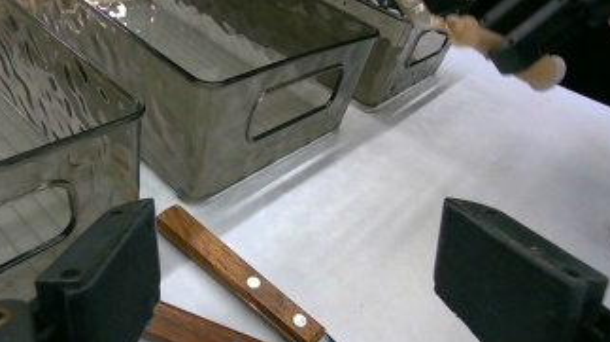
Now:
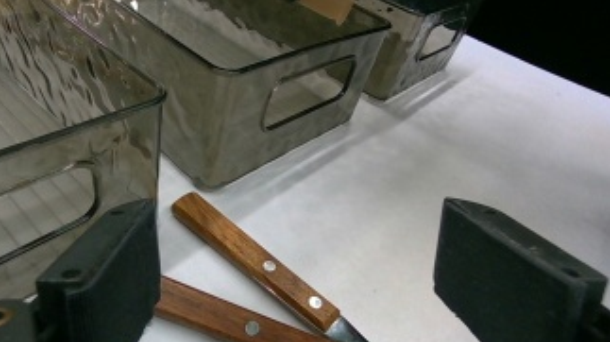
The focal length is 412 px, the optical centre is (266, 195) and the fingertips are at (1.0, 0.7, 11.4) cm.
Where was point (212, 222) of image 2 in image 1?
[195, 236]
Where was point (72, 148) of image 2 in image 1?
[49, 165]
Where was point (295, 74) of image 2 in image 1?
[281, 84]
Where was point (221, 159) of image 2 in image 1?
[206, 170]
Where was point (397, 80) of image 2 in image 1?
[387, 86]
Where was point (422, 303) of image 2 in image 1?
[409, 317]
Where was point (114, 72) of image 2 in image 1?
[92, 86]
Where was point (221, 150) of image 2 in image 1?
[206, 161]
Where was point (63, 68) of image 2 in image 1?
[41, 79]
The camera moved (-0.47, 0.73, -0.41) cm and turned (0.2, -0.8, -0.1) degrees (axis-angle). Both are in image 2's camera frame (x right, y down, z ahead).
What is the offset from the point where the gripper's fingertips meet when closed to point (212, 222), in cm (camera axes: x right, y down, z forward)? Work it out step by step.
Same point in image 1: (195, 236)
Lens distortion: small
Corrected for the turn = (195, 236) rotated by (-0.2, 0.8, 0.1) degrees = (201, 237)
Disparity in y = 237 - 222 = 15 px
Pixels from centre = 237 - 195 = 42 px
Depth = (focal length × move down - pixels from centre × move ahead) / disparity = (412 × 0.73 - 42 × (-0.41)) / 15 = (300.76 - (-17.22)) / 15 = 317.98 / 15 = 21.2 cm
Right of the camera = (x - centre x) × depth / focal length = (212 - 266) × 21.2 / 412 = -2.8 cm
Down from the camera = (y - centre y) × depth / focal length = (222 - 195) × 21.2 / 412 = 1.4 cm
Offset = (right, down, depth) - fingertips = (-2.8, 1.4, 21.2) - (1.0, 0.7, 11.4) = (-3.8, 0.7, 9.8) cm
Would the fingertips close on that exact spot? no
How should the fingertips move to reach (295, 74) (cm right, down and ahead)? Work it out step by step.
Same point in image 1: (281, 84)
Lens distortion: small
Corrected for the turn = (281, 84) rotated by (-0.2, 0.8, 0.1) degrees = (287, 86)
Disparity in y = 86 - 74 = 12 px
Pixels from centre = 86 - 195 = -109 px
Depth = (focal length × move down - pixels from centre × move ahead) / disparity = (412 × 0.73 - (-109) × (-0.41)) / 12 = (300.76 - 44.69) / 12 = 256.07 / 12 = 21.3 cm
Right of the camera = (x - centre x) × depth / focal length = (295 - 266) × 21.3 / 412 = 1.5 cm
Down from the camera = (y - centre y) × depth / focal length = (74 - 195) × 21.3 / 412 = -6.3 cm
Offset = (right, down, depth) - fingertips = (1.5, -6.3, 21.3) - (1.0, 0.7, 11.4) = (0.5, -7.0, 9.9) cm
Would the fingertips close on that exact spot? no
